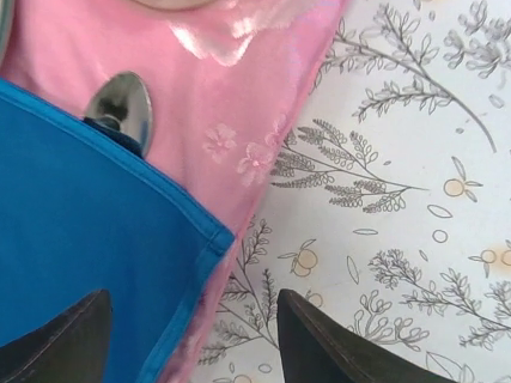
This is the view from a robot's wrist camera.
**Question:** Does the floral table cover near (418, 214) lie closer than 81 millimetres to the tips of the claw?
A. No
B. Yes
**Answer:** A

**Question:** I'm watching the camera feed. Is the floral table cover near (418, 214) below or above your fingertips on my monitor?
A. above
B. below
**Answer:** A

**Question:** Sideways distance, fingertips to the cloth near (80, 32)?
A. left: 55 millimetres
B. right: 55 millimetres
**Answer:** A

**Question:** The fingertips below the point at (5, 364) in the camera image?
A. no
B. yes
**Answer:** A

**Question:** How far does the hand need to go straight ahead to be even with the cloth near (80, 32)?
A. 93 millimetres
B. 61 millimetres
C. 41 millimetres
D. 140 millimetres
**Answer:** D

